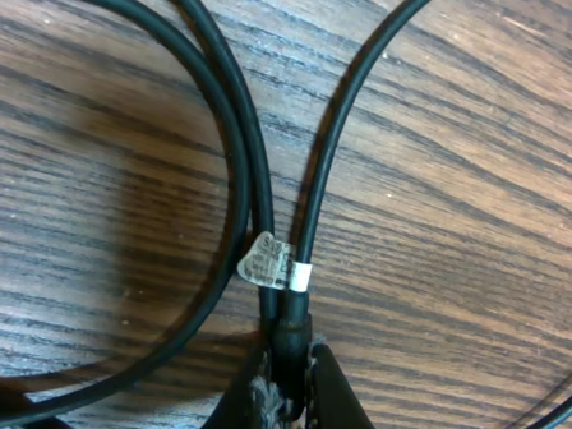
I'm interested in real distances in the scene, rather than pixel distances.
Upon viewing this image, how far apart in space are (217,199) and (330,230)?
1.04 inches

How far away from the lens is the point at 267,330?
0.311 ft

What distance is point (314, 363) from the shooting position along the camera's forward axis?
0.268 ft

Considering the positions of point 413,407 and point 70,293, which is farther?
point 413,407

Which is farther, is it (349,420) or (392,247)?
(392,247)

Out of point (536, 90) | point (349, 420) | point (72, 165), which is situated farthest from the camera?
point (536, 90)

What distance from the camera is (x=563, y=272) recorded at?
0.372 feet

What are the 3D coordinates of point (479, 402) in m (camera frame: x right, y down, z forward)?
(0.055, 0.053, 0.114)

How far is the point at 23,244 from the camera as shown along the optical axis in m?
0.08

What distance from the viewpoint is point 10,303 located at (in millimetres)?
83

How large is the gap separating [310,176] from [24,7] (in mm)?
62

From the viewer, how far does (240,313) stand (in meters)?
0.09

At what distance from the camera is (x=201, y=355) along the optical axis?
9.4cm

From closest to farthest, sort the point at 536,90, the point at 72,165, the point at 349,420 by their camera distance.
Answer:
the point at 349,420, the point at 72,165, the point at 536,90

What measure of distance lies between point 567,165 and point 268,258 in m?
0.08

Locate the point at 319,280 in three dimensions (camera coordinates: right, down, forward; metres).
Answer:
(0.008, 0.015, 0.097)

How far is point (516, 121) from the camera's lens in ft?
0.34

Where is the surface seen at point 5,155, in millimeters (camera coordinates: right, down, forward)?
(-52, -11, 79)

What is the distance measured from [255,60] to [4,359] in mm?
79

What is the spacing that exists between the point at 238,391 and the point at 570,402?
112 mm

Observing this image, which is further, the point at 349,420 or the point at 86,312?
the point at 86,312

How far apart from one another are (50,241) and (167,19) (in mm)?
49

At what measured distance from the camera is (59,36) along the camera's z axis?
77 millimetres
